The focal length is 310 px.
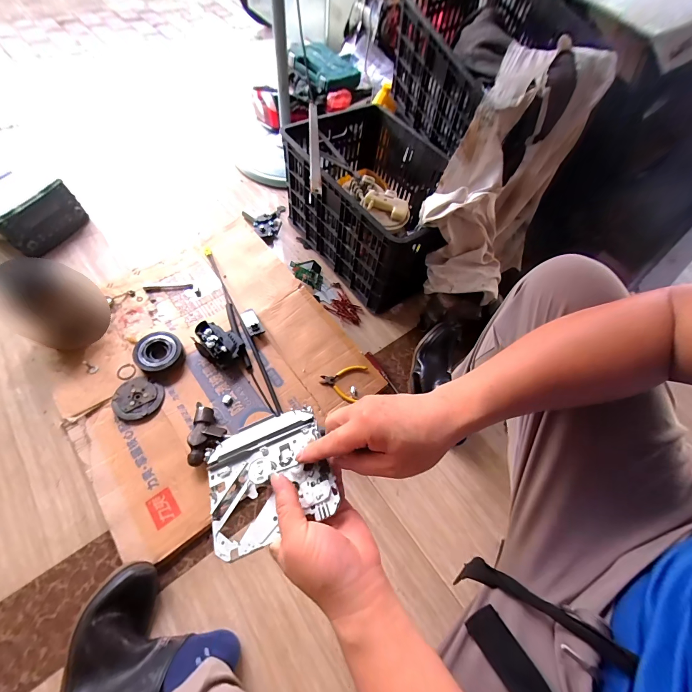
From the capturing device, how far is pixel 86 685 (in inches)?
17.94

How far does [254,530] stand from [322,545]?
0.08 meters

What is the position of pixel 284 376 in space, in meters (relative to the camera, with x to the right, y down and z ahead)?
(-0.152, 0.075, 0.781)

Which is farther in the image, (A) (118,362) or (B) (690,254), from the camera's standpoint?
(B) (690,254)

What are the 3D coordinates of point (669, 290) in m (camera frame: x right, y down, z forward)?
(0.288, -0.049, 0.279)

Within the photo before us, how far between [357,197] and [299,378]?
478 millimetres

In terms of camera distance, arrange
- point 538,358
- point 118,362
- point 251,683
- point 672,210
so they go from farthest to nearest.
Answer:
point 672,210 > point 118,362 > point 251,683 > point 538,358

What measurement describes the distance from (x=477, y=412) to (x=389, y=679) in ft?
0.65

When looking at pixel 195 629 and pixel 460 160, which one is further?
pixel 460 160

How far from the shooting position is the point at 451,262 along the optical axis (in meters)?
0.73

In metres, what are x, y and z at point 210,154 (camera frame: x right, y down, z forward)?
(-0.496, -0.700, 1.146)

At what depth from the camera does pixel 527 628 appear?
0.29 meters

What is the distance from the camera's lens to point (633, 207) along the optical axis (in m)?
1.32

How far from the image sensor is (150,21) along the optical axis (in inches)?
75.12

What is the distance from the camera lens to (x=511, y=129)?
2.618 feet

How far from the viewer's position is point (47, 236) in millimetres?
879

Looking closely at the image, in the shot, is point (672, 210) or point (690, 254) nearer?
point (690, 254)

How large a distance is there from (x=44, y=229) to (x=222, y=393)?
0.70m

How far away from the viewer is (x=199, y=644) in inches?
19.46

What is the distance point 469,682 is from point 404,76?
132.5 cm

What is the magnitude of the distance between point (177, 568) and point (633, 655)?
0.66 metres

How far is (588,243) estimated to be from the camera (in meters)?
1.27

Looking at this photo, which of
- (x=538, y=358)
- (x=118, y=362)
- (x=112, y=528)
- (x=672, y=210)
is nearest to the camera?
(x=538, y=358)
